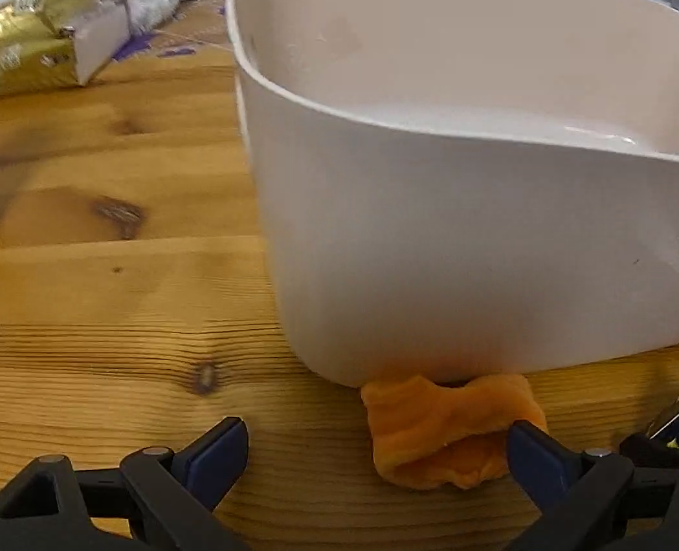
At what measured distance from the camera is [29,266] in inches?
8.27

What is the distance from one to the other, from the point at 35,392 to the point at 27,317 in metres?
0.042

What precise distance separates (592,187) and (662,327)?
10.9 centimetres

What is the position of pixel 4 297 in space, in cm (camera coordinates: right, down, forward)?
(-16.7, 0.7, 19.7)

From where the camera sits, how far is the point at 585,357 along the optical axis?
167 mm

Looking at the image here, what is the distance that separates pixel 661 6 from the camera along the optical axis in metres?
0.238

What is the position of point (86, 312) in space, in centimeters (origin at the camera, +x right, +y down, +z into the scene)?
(-11.4, 1.4, 19.5)

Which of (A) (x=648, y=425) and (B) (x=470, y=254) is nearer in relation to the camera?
(B) (x=470, y=254)

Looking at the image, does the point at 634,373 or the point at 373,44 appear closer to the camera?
the point at 634,373

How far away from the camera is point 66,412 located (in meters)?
0.163

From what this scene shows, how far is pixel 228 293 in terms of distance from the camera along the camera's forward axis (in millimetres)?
205

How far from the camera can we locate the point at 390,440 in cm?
14.5

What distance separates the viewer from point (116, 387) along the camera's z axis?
17.2cm

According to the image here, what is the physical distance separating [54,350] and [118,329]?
3.2 cm

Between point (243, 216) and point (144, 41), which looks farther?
point (144, 41)

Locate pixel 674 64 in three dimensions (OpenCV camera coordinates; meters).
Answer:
(0.230, -0.155, 0.256)

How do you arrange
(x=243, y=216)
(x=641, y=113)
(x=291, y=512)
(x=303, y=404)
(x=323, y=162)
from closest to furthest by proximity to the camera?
1. (x=323, y=162)
2. (x=291, y=512)
3. (x=303, y=404)
4. (x=243, y=216)
5. (x=641, y=113)

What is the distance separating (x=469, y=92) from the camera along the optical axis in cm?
28.8

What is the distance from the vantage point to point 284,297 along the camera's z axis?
0.146m

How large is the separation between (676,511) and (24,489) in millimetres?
123

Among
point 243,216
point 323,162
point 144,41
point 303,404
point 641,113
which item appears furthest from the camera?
point 144,41

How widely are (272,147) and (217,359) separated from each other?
0.110m

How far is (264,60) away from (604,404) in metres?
0.221
